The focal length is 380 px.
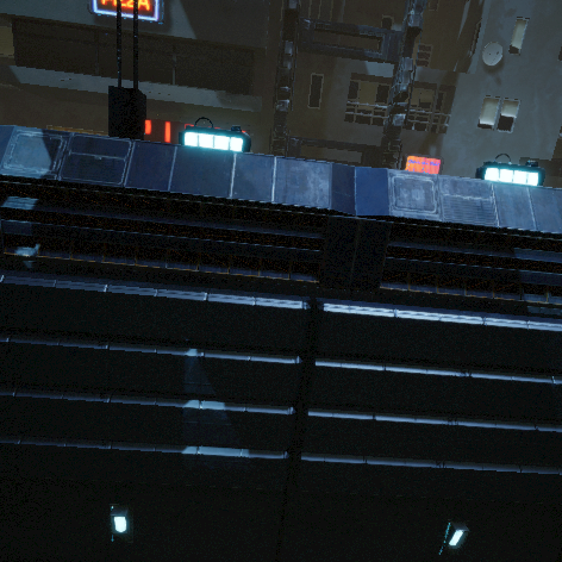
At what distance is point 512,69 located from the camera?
56.7 ft

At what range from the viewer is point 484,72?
17.2 metres

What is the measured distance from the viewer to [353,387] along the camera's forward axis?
6.33 meters

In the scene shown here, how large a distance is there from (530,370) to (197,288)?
5.96m

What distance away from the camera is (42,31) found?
13602mm

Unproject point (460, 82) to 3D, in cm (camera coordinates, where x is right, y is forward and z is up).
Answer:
(774, 1726, 850)

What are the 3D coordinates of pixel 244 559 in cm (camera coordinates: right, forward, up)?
(-74, 734, -566)

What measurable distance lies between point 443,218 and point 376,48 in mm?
15250

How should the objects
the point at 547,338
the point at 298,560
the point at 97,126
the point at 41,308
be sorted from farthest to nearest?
1. the point at 97,126
2. the point at 298,560
3. the point at 547,338
4. the point at 41,308

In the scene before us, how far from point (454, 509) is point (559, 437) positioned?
2390 mm

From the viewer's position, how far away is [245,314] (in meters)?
5.92

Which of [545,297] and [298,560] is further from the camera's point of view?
[298,560]

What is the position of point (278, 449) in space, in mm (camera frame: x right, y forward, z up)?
(-59, 6683, -3063)

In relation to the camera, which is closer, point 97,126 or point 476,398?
point 476,398

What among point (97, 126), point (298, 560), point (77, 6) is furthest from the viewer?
point (97, 126)

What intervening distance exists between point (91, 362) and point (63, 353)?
44 centimetres

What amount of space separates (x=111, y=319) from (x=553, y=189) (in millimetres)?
7722

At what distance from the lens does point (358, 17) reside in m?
17.8

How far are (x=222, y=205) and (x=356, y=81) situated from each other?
14880mm

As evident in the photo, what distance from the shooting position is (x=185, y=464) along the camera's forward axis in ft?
21.3

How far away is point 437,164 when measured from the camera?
1799 cm

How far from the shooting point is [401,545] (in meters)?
7.48

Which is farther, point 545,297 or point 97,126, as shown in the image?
point 97,126
